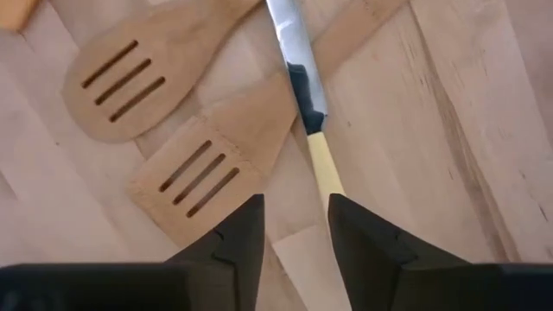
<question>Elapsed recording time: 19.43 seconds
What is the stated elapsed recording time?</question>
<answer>The stated elapsed recording time is 19.43 seconds.</answer>
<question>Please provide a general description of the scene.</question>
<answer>Two slotted wooden utensils and a knife with a pale yellow handle lie on a light wooden surface. Two dark gripper fingers extend into view from the bottom edge, and a small part of an orange-brown object is visible in the upper left corner.</answer>
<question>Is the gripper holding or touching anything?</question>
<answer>The gripper's fingers are apart with nothing clearly clasped between them, although the right finger overlaps the end of the yellow handle in view, so contact cannot be confirmed.</answer>
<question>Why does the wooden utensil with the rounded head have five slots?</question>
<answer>The wooden utensil with the rounded head has three slots, not five.</answer>
<question>Which is closer: the spot at x=56, y=218, the yellow-handled knife at x=304, y=91?</question>
<answer>the yellow-handled knife at x=304, y=91</answer>
